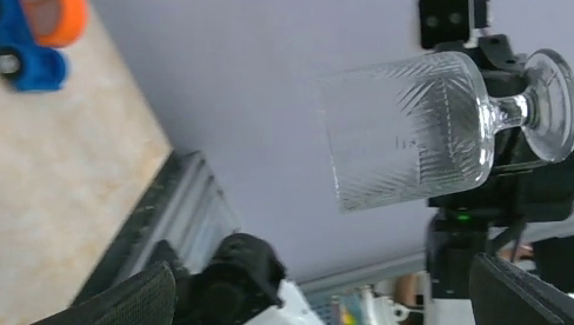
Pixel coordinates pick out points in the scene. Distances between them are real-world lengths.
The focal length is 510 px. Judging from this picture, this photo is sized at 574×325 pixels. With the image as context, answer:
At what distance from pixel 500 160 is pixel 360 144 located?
0.144 meters

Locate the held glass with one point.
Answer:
[411,132]

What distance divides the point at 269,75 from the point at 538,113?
0.535m

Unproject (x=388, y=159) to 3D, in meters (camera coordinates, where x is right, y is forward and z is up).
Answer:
(0.046, 0.228, 0.001)

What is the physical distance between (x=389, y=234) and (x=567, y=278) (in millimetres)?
336

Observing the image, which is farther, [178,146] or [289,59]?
[178,146]

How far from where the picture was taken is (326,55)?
2.366ft

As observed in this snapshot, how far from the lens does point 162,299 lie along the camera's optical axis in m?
0.138

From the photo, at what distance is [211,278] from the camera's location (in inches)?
18.50

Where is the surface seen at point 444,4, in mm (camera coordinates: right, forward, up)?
(122, 393, 122)

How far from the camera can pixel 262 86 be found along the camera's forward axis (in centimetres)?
75.1

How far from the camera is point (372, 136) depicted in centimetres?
22.7

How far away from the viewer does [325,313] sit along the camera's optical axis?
935 millimetres

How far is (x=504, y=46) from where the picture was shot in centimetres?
35.2

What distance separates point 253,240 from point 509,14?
456 mm

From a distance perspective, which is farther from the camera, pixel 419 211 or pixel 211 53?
pixel 419 211

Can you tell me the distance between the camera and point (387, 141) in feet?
0.743

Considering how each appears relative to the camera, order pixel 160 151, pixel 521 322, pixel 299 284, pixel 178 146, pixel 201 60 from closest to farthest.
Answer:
pixel 521 322 → pixel 160 151 → pixel 201 60 → pixel 178 146 → pixel 299 284
